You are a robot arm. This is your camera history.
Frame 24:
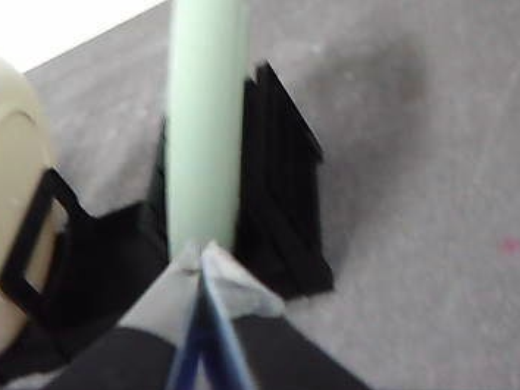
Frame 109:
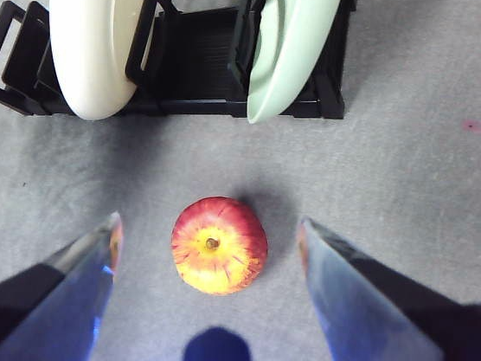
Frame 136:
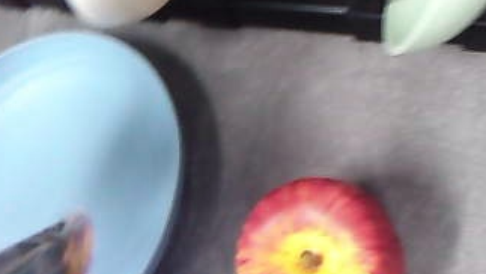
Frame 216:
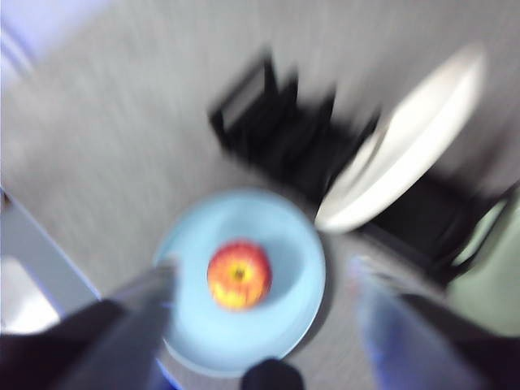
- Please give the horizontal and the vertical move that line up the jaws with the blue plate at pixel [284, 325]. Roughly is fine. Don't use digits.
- right one inch / down eight inches
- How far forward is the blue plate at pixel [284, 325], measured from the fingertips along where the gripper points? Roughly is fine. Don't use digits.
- eight inches
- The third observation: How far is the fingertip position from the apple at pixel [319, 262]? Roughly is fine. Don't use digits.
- six inches
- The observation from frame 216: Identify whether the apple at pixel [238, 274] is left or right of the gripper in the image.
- left
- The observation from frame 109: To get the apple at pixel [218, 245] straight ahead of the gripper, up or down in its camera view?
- down
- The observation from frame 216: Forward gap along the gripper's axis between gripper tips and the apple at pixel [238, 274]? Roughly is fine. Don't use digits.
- eight inches
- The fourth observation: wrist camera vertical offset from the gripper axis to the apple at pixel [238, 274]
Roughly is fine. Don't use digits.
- down five inches
